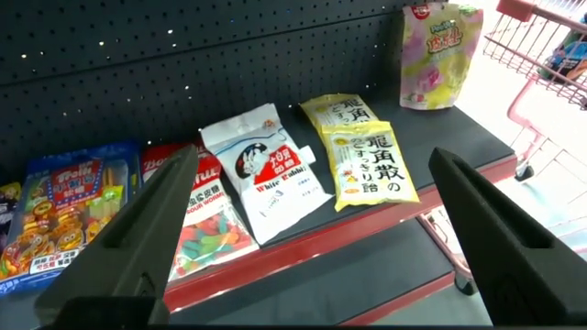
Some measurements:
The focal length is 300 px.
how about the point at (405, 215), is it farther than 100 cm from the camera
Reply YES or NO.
NO.

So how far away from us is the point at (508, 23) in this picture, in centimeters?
It's 58.9 cm away.

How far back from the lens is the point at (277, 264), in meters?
Its depth is about 0.454 m.

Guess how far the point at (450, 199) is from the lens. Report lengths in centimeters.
Estimated at 11.5 cm.

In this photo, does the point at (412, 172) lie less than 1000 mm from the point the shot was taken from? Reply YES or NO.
YES.

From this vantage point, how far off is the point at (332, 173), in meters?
The point at (332, 173) sits about 0.516 m away.

